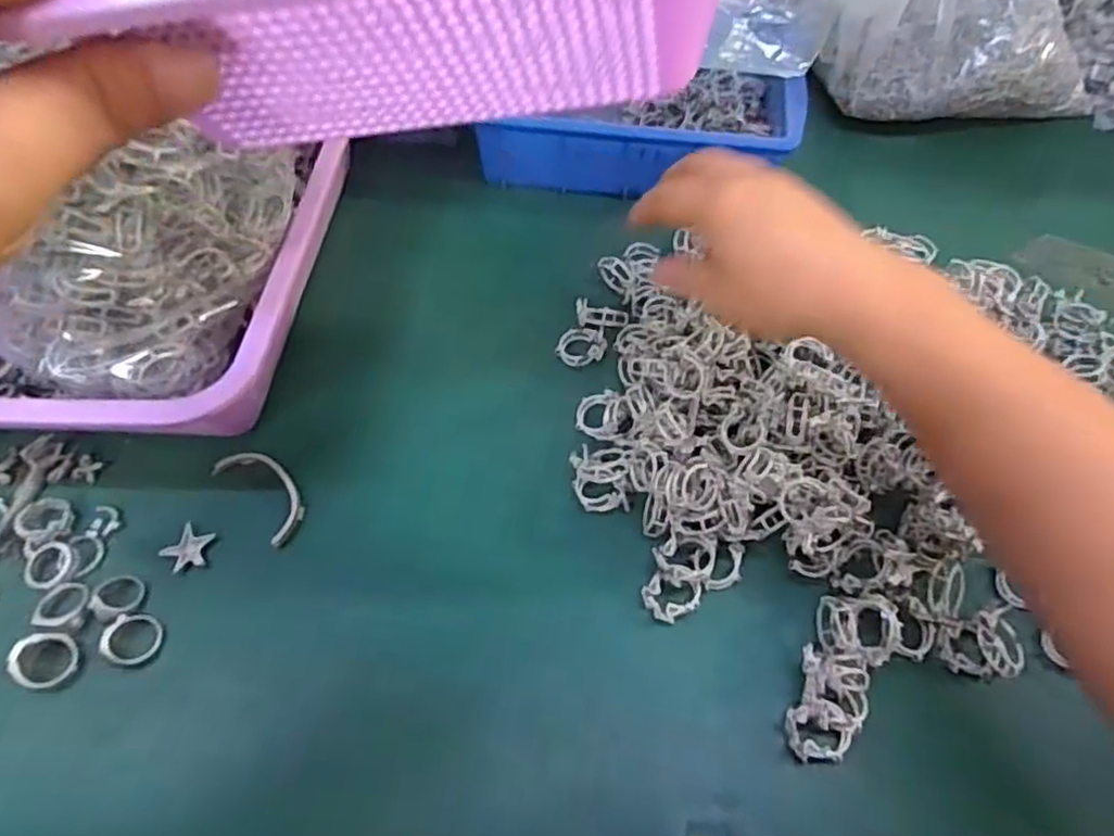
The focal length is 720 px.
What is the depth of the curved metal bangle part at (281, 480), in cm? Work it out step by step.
Opposite edges: (224, 457), (292, 539)
Actual size: about 6.1 cm
Apparent size = sqrt((292 - 224)^2 + (539 - 457)^2) = 107 px
Distance from the camera = focal length * actual size / apparent size = 720 * 6.1 / 107 = 41.0 cm
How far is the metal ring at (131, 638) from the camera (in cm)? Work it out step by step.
Opposite edges: (98, 641), (164, 641)
Actual size: about 3.3 cm
Apparent size = 164 - 98 = 66 px
Distance from the camera = focal length * actual size / apparent size = 720 * 3.3 / 66 = 36.0 cm
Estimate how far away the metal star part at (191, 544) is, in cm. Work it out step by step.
Opposite edges: (213, 532), (173, 573)
Actual size: about 3.1 cm
Apparent size = sqrt((213 - 173)^2 + (573 - 532)^2) = 57 px
Distance from the camera = focal length * actual size / apparent size = 720 * 3.1 / 57 = 39.2 cm
